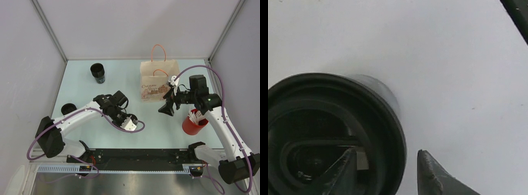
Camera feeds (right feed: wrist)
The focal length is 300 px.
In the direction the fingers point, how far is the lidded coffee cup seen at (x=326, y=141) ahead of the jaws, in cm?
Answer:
0.6
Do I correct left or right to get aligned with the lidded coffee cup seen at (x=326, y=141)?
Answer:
left
